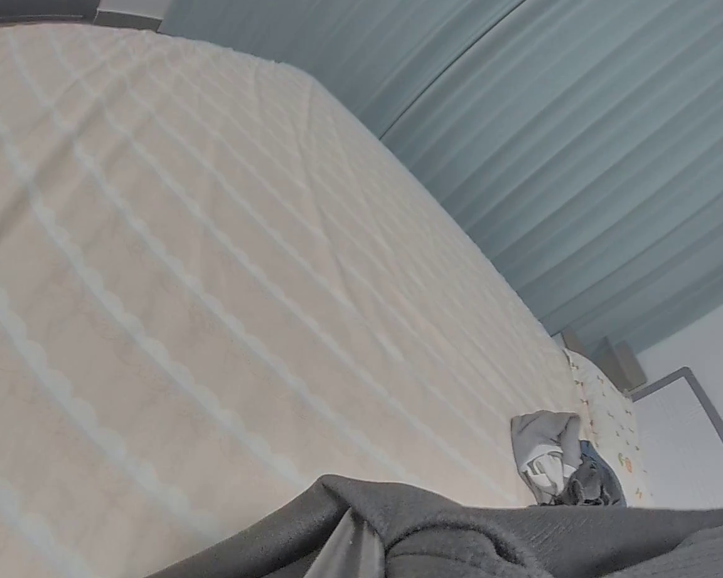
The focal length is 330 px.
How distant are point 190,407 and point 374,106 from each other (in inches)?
60.41

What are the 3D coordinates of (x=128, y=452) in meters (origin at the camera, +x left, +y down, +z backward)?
(0.162, 0.105, -0.179)

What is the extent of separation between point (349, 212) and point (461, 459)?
470 millimetres

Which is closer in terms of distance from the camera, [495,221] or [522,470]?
[522,470]

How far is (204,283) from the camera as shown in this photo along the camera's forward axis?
31.3 centimetres

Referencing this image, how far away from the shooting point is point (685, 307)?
1.201 metres

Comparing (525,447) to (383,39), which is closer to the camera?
(525,447)

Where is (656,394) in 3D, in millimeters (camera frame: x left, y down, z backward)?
(-1315, 425, -1063)

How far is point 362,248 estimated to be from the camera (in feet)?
1.860

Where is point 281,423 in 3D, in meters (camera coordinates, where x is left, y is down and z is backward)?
(0.073, 0.118, -0.271)

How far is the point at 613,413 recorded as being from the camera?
0.925 m

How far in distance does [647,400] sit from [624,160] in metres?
1.074

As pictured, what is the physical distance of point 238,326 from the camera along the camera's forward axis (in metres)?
0.307

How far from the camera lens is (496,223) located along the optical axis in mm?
1447

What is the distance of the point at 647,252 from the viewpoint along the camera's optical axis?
1212 millimetres

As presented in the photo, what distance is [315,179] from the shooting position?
61.6 centimetres

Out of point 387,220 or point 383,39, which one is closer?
point 387,220

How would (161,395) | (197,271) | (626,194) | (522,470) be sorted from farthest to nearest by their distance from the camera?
(626,194) > (522,470) > (197,271) > (161,395)

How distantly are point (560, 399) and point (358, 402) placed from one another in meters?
0.795

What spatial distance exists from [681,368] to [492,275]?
1.047 meters

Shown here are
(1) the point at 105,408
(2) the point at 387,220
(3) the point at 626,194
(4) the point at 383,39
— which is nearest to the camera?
(1) the point at 105,408

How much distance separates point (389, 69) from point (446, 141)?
1.376ft

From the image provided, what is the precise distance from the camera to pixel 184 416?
0.221 meters
